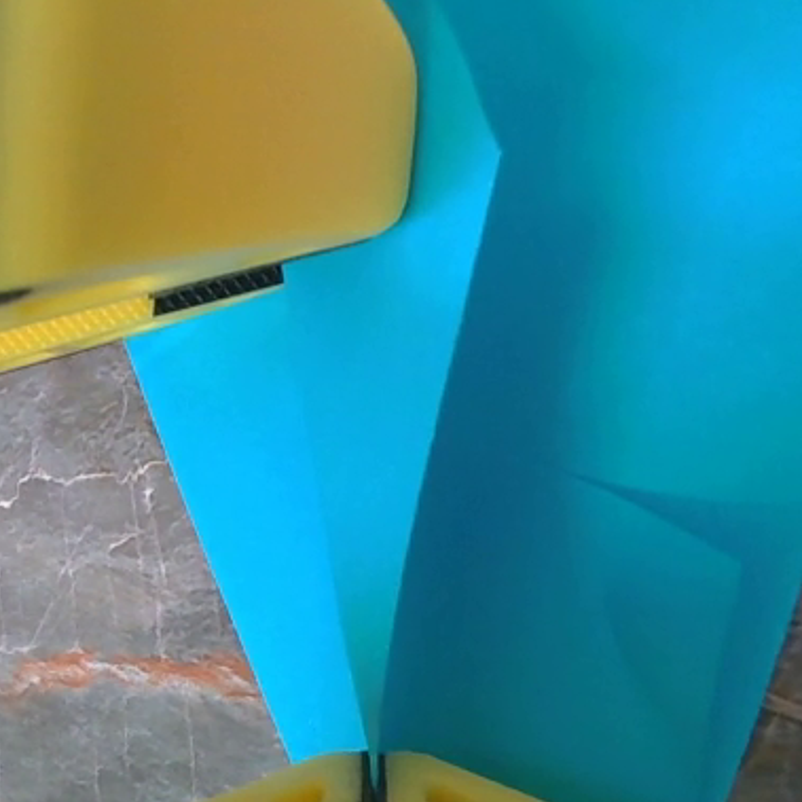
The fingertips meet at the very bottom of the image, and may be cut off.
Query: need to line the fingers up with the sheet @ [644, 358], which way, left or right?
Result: Right
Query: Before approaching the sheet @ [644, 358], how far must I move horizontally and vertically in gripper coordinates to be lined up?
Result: Right 2.5 cm, then up 4.8 cm
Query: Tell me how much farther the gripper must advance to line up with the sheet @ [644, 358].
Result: 0.7 cm
